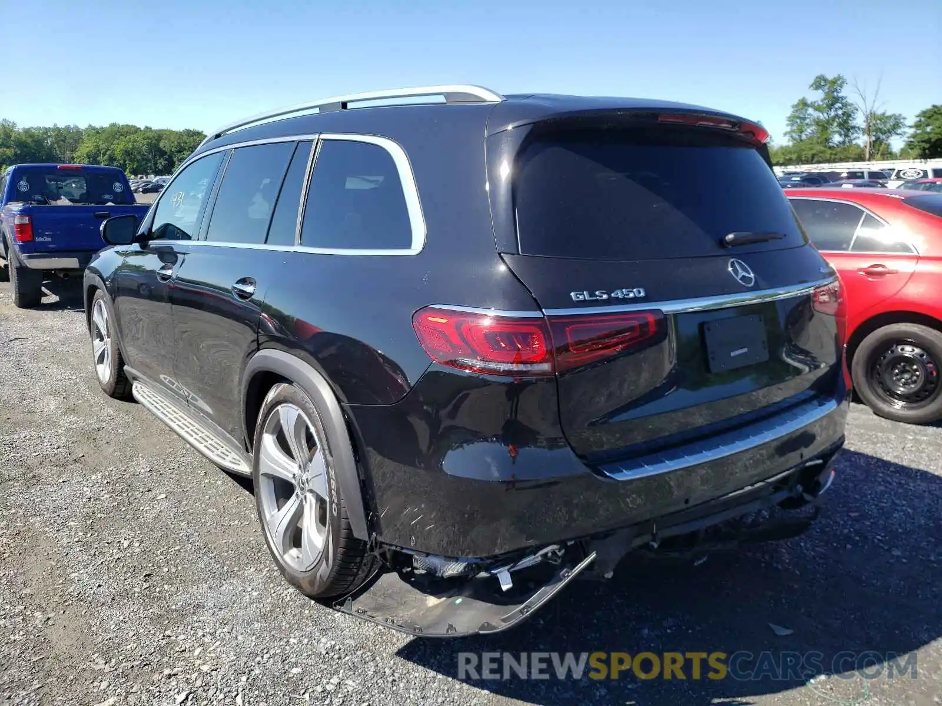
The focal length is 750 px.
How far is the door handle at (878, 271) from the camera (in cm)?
535.9
